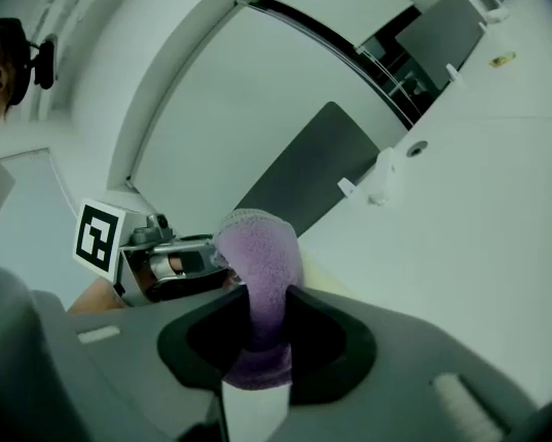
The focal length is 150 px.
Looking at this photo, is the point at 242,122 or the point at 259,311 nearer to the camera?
the point at 259,311

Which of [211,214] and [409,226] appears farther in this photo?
[211,214]

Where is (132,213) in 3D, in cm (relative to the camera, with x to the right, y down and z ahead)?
(-14.0, -0.6, 11.8)

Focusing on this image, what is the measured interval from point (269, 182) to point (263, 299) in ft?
1.486

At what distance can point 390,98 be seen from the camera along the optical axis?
47.7 cm

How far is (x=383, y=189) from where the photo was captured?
30.0 centimetres

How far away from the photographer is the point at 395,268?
0.201 m

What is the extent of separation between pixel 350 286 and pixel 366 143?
412mm

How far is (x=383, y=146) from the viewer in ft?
1.848

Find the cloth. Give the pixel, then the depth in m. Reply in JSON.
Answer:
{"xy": [259, 252], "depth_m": 0.094}

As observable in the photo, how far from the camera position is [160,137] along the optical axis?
67.4cm

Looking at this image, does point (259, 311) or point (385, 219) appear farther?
point (385, 219)

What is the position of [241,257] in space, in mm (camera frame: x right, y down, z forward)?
(-22, 23, 94)

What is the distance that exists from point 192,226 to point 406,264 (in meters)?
0.967

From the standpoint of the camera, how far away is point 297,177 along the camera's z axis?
487 mm

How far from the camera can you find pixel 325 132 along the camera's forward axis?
416mm

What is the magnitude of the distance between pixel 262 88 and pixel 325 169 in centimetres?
46.2

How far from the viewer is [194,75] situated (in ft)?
1.737
